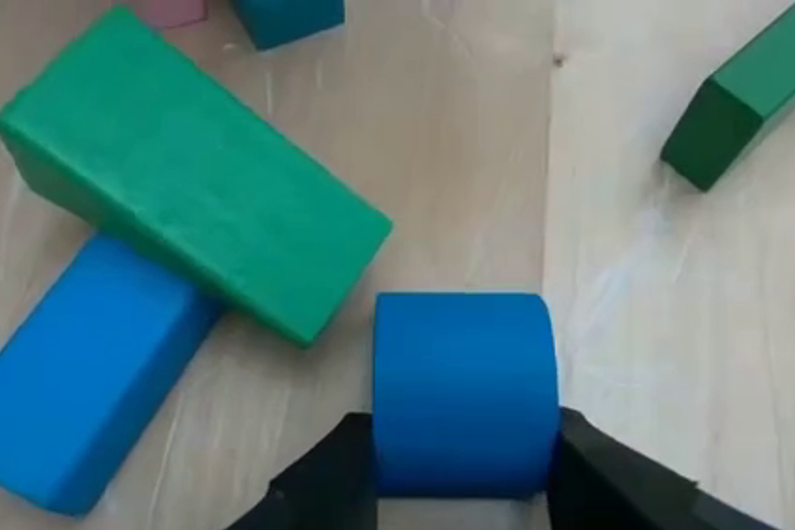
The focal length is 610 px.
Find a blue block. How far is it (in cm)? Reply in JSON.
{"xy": [44, 426], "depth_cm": 9.8}
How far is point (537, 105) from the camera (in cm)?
14.6
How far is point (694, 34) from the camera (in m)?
0.16
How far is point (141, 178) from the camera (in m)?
0.10
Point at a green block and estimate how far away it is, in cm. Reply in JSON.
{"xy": [139, 147], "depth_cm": 9.8}
